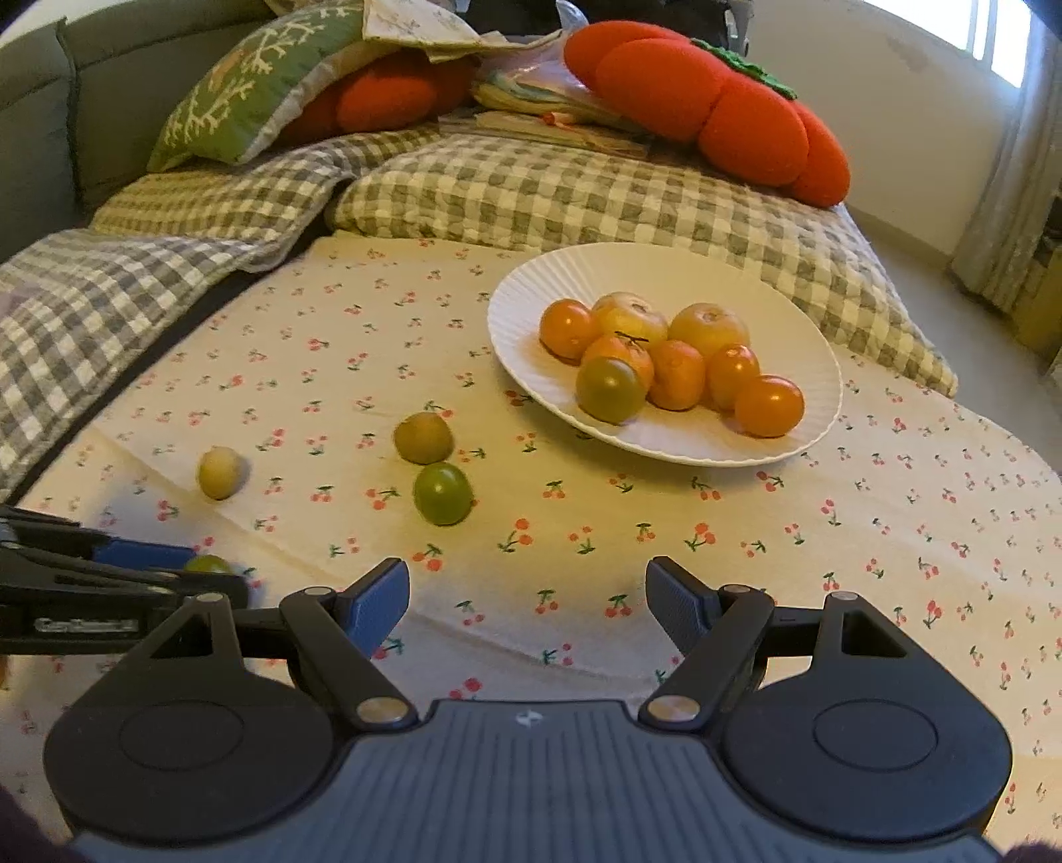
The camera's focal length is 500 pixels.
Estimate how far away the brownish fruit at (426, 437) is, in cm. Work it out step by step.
True span ~ 3.0 cm
Edges: (396, 449), (450, 429)
Span in pixels = sqrt((450 - 396)**2 + (449 - 429)**2) = 58 px
Distance = focal length * true span / span in pixels = 500 * 3.0 / 58 = 25.9 cm
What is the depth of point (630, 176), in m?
0.394
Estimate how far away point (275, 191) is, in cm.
39.1
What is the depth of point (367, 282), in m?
0.371
